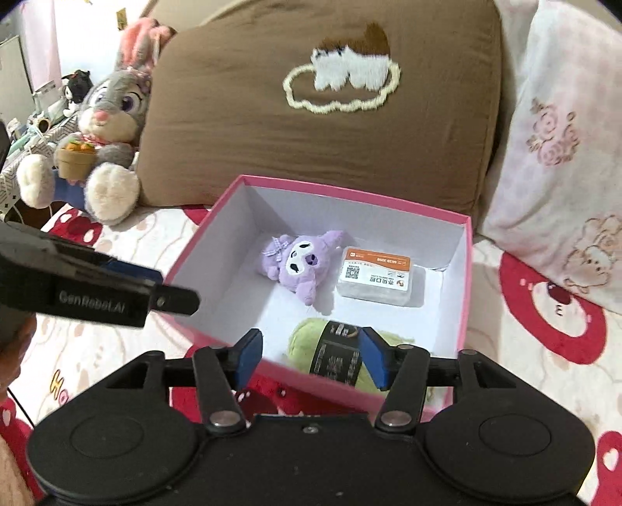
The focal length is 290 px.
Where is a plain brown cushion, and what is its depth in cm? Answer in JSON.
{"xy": [221, 120], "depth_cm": 38.0}
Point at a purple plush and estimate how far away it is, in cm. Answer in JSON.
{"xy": [299, 262], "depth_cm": 35.1}
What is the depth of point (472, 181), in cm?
31.0
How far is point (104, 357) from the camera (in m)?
0.337
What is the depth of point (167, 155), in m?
0.435
